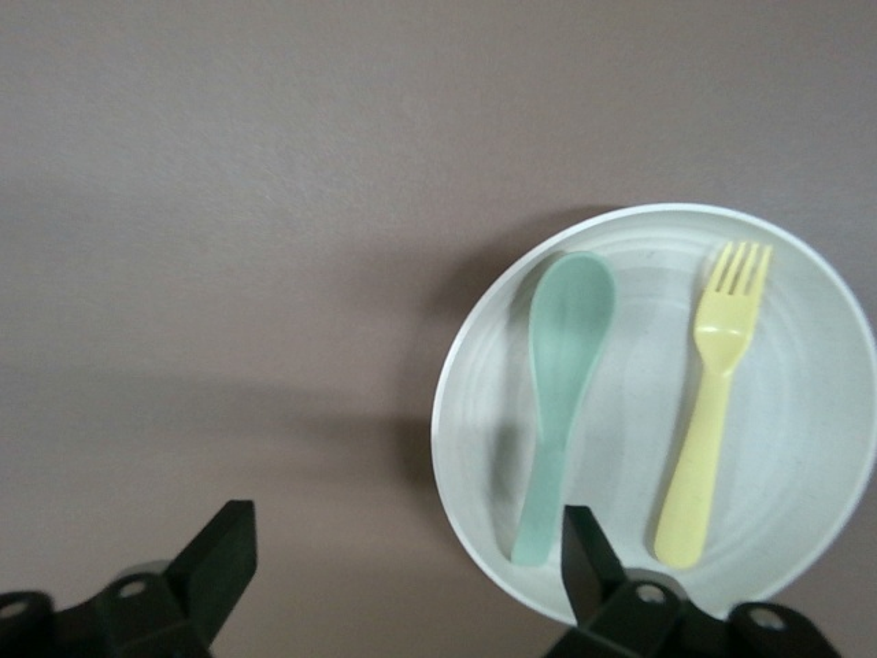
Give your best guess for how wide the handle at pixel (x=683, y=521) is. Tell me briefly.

18 mm, roughly.

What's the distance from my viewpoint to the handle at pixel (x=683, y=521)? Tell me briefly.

Maybe 261 mm.

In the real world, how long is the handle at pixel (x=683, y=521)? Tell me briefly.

Around 102 mm, longest side.

